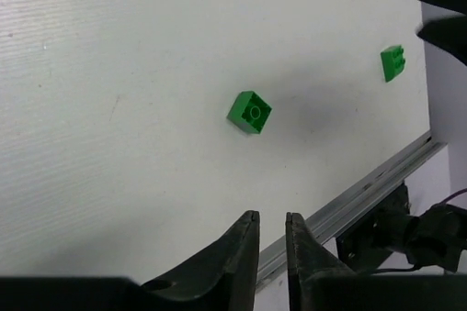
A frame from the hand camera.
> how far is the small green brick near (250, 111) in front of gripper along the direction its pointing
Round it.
~0.20 m
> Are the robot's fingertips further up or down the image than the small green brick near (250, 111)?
down
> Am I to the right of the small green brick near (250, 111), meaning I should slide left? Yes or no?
yes
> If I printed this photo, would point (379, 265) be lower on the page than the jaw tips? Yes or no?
yes
